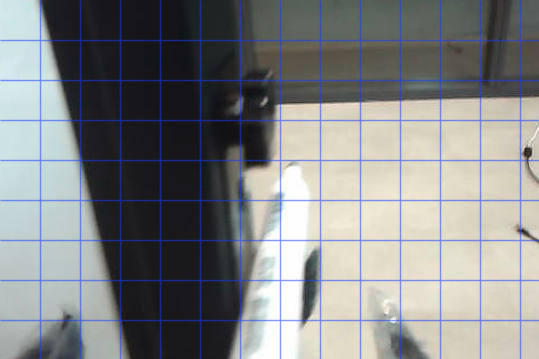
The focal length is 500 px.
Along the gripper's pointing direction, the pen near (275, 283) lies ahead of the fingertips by three centimetres.
